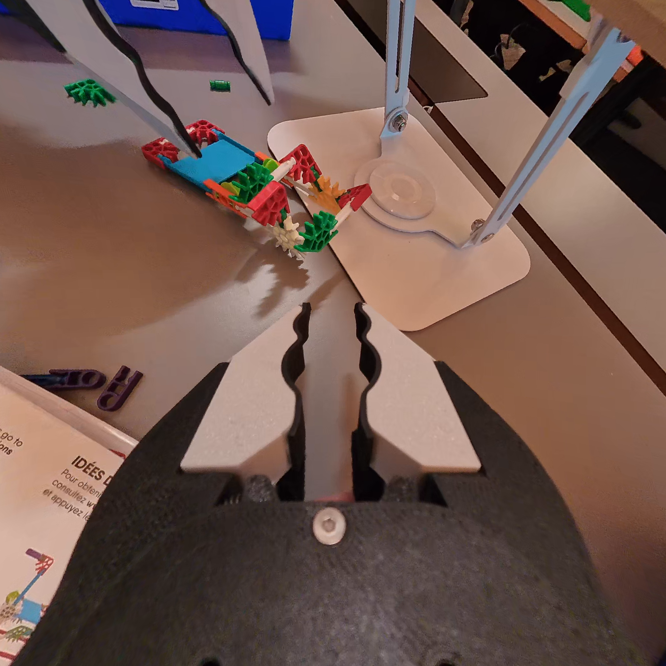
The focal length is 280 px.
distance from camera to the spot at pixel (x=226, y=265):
0.194 m
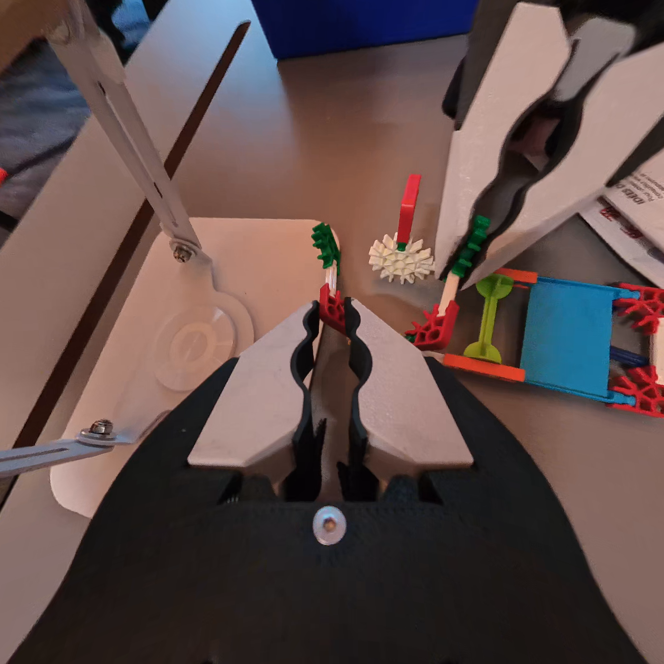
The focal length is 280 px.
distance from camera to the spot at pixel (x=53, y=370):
0.223 m
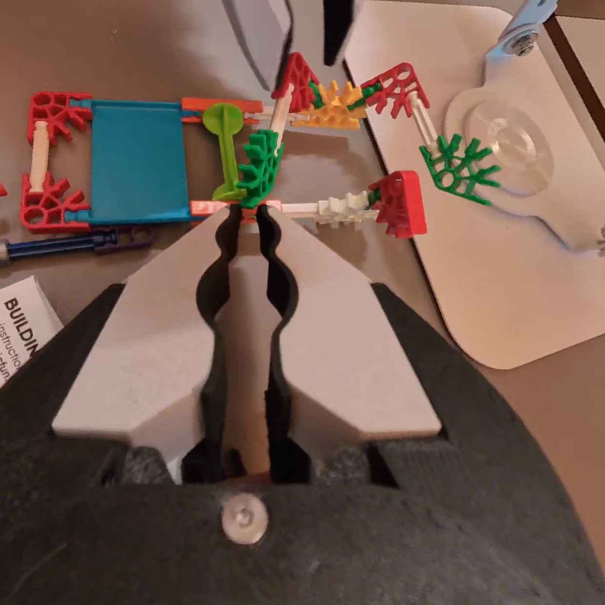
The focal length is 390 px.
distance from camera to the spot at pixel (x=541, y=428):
0.217 m
